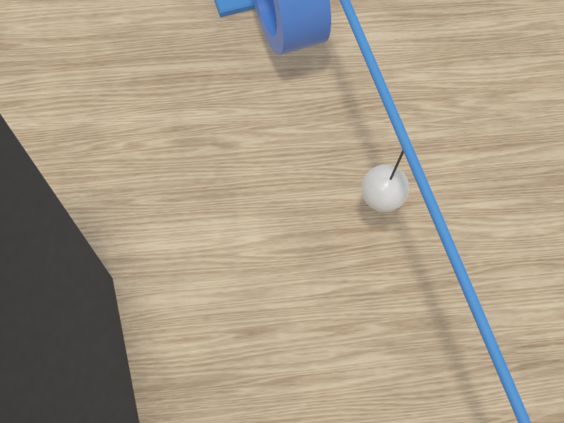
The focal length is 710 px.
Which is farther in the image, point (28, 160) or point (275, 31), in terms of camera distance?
point (275, 31)

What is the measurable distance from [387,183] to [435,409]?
0.701 ft

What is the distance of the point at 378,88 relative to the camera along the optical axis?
0.58 m

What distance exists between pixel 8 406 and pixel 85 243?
11.61 inches

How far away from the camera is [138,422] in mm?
634

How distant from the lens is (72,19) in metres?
0.79

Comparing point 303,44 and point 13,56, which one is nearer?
point 303,44

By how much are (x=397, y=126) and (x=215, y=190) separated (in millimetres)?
230

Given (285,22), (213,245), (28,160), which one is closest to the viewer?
(28,160)

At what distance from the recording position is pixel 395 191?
0.63 meters

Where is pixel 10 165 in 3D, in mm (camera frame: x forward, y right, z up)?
(375, -143, 24)

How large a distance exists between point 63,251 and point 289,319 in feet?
0.89

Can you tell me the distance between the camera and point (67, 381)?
1.283 ft

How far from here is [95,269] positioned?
0.59 metres

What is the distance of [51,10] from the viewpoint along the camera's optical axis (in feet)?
2.60

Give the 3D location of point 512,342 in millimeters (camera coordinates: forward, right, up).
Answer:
(678, 220, -125)

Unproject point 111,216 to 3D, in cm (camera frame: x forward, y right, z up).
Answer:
(70.8, -17.0, -0.5)

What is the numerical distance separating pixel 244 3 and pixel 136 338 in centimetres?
38.4

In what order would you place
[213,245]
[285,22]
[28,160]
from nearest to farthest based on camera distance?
[28,160]
[285,22]
[213,245]

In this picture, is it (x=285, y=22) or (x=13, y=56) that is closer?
(x=285, y=22)

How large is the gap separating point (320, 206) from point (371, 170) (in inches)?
3.82

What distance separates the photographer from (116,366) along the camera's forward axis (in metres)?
0.58

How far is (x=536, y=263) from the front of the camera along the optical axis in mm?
708
